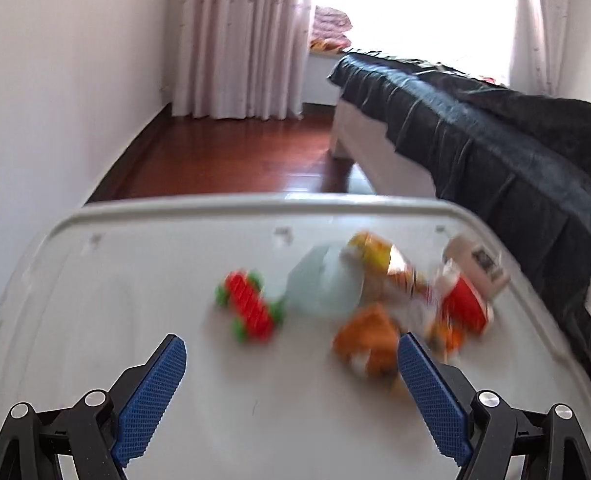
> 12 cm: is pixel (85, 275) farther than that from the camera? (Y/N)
Y.
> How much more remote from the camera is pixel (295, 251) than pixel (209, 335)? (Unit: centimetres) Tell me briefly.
Close to 8.8 cm.
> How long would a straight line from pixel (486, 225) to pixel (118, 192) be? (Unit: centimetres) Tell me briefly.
Estimated: 117.8 cm.
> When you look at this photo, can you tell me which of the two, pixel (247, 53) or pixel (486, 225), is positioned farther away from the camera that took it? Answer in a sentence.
Pixel (247, 53) is more distant.
